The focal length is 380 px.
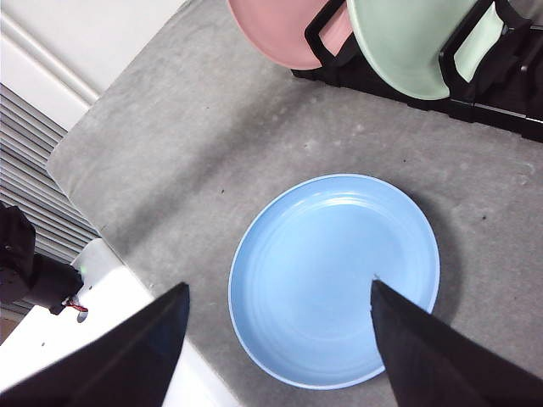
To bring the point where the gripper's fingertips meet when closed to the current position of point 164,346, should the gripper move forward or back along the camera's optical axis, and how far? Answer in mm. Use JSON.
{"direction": "back", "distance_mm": 22}

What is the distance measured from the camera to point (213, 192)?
503 millimetres

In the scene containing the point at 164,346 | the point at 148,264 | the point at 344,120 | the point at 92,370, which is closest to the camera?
the point at 92,370

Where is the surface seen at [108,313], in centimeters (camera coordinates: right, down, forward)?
(-21.3, 13.9, 48.3)

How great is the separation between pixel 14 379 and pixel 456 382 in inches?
24.09

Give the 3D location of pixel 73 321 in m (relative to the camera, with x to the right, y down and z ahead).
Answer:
(-0.268, 0.157, 0.504)

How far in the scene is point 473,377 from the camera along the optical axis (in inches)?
2.78

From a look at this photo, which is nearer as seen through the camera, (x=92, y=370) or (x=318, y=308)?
(x=92, y=370)

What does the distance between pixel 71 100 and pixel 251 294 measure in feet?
4.50

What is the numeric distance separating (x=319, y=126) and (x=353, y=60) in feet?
0.31

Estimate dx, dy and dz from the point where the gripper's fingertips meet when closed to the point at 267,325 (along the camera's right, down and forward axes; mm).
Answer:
(-11, 86, 237)

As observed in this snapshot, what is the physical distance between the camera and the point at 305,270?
14.70 inches

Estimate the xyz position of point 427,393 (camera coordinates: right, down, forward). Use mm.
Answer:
(33, 42, 85)

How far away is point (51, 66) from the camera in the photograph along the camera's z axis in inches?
53.00

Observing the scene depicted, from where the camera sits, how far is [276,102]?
534 millimetres

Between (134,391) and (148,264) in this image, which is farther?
(148,264)

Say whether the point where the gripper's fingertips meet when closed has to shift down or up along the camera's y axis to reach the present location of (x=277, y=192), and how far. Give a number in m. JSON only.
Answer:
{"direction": "up", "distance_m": 0.041}

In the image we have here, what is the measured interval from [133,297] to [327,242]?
0.854ft

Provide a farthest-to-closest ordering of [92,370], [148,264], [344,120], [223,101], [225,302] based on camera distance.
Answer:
[223,101], [148,264], [344,120], [225,302], [92,370]

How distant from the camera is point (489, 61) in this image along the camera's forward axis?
1.226 ft

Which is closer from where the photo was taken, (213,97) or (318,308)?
(318,308)

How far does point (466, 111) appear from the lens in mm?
370

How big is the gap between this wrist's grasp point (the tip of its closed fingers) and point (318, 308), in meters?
0.24

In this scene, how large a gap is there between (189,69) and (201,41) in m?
0.07

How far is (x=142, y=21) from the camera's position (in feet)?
4.73

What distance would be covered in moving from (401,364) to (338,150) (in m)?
0.36

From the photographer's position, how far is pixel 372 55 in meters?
0.33
